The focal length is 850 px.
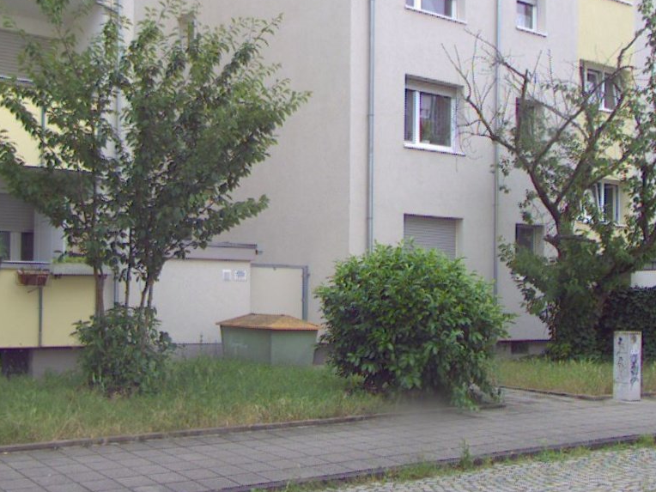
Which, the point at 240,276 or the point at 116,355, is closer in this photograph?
the point at 116,355

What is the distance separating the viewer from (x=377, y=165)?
17505mm

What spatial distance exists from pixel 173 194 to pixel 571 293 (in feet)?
29.5

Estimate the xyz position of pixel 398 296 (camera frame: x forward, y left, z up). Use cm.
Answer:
(1078, -85, -61)

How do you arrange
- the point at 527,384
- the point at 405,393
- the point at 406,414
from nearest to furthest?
the point at 406,414 < the point at 405,393 < the point at 527,384

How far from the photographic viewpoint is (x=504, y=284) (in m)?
19.9

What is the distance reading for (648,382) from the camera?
46.3ft

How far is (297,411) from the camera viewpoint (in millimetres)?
9652

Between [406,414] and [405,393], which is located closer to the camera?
[406,414]

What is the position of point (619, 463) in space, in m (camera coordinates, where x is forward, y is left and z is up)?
(8.36, -2.68, -1.97)

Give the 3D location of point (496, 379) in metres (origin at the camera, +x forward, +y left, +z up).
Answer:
(14.10, -2.66, -2.08)

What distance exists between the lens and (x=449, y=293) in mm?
11060

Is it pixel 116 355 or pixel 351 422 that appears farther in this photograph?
pixel 116 355

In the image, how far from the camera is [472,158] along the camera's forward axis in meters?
19.3

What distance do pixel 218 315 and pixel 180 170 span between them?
19.1 feet

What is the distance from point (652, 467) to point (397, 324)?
3512 millimetres

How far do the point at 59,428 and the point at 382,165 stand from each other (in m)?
10.8

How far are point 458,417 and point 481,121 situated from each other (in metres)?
7.63

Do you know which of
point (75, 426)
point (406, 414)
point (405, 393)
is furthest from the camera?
point (405, 393)

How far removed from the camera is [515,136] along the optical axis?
18.6 metres

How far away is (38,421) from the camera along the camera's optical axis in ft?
25.9

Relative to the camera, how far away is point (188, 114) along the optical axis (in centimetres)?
1040

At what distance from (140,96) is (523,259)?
9.83 meters
